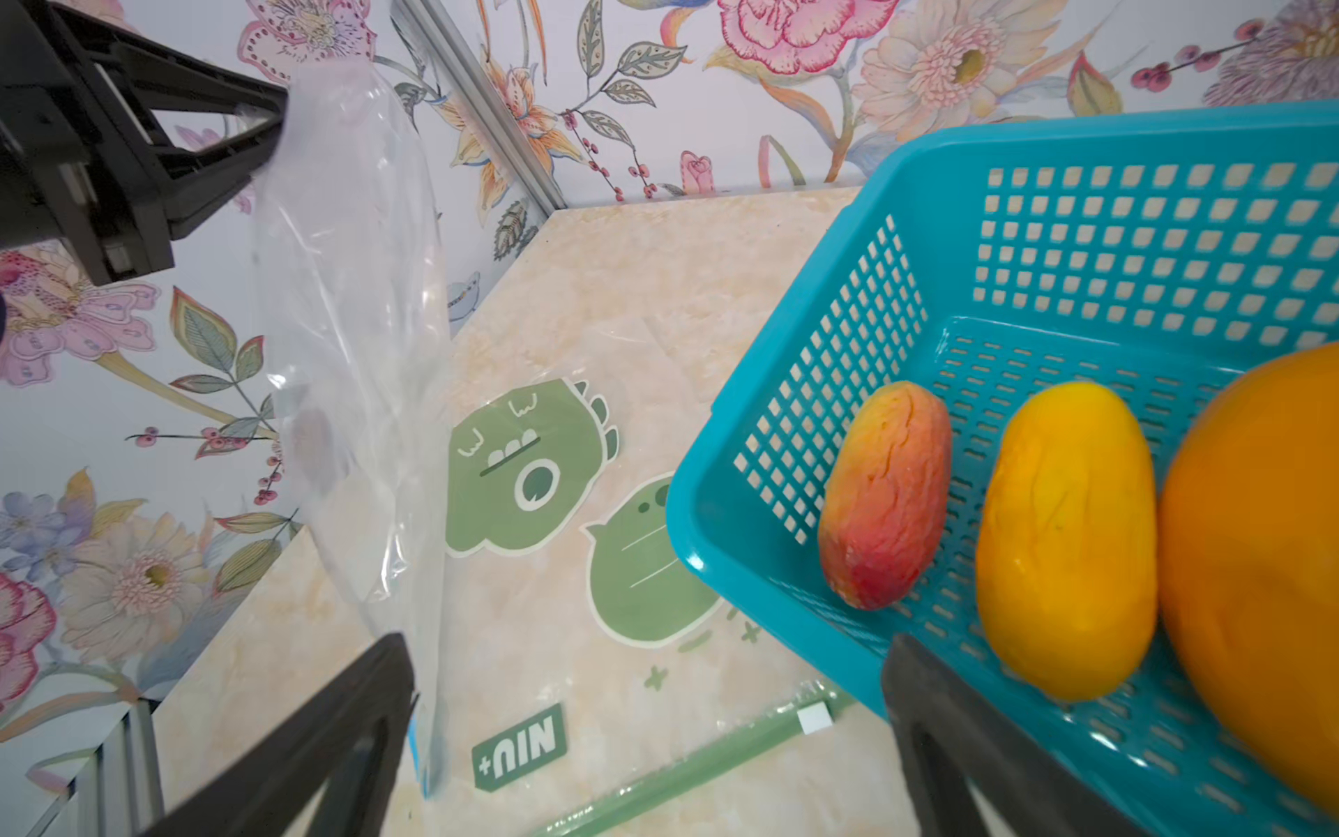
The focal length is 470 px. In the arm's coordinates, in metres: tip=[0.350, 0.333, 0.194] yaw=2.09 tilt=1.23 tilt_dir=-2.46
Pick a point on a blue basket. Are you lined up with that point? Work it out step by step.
Blue basket: at (797, 305)
Where the gripper would land if it went straight down: (822, 773)
Error right in the image ≈ 0.047 m (measured parallel to the ground, though from here the point appears left of the landing spot)
Error up in the image ≈ 0.168 m
Image right, in the arm's axes = (cos(yaw), sin(yaw)) = (cos(2.09), sin(2.09)) = (-0.496, 0.868)
Image up, in the arm's axes = (-sin(yaw), cos(yaw)) = (-0.868, -0.496)
Move = error right · image right + error up · image up = 0.047 · (-0.496, 0.868) + 0.168 · (-0.868, -0.496) = (-0.169, -0.043) m
New position = tip + move = (0.350, 0.333) + (-0.169, -0.043) = (0.181, 0.290) m
Distance to move = √((-0.169)² + (-0.043)²) = 0.174 m
Lined up (within 0.02 m)? 0.174 ≥ 0.02, so no
